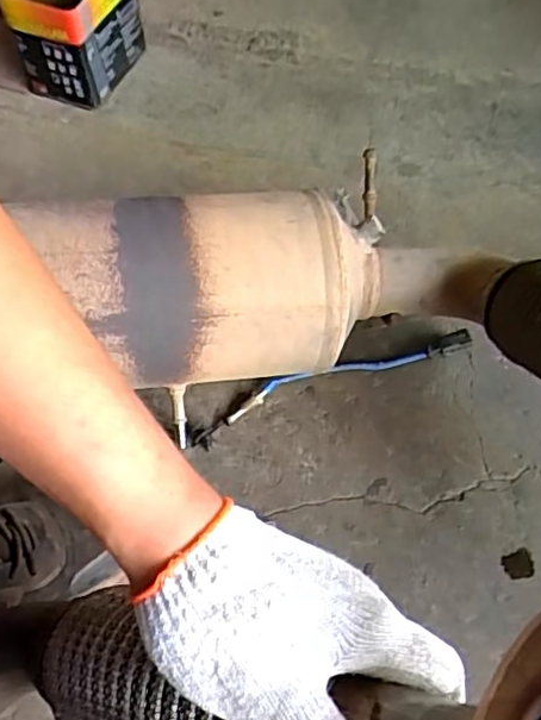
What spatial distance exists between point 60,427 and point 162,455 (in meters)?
0.04

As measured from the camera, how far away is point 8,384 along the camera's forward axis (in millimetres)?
250

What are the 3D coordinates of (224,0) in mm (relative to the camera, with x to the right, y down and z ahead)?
(-55, -427, 878)

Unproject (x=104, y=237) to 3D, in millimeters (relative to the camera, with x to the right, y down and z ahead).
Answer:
(-113, -81, 477)

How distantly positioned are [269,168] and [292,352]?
30.2 cm

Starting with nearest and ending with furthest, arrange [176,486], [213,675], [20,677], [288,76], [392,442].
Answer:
1. [213,675]
2. [176,486]
3. [20,677]
4. [392,442]
5. [288,76]

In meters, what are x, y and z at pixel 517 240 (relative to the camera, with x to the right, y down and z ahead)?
(0.254, -0.119, 0.712)

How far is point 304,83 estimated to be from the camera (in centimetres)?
80.3

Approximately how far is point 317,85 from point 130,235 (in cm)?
40.7

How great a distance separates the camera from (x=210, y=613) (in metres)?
0.24

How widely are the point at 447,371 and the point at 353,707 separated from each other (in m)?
0.40

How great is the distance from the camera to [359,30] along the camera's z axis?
33.28 inches

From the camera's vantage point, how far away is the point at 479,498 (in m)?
0.55

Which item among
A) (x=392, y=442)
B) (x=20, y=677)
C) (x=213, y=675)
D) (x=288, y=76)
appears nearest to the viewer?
(x=213, y=675)

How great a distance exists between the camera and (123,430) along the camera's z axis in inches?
10.25

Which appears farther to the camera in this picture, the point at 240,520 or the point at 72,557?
the point at 72,557

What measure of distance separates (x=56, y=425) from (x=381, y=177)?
56.1 cm

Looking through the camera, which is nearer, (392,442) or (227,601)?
(227,601)

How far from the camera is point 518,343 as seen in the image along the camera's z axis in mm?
490

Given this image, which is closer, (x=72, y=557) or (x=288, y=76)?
(x=72, y=557)

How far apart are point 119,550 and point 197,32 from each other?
28.33 inches

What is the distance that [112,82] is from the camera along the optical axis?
0.79 meters

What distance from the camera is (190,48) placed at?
0.83 m
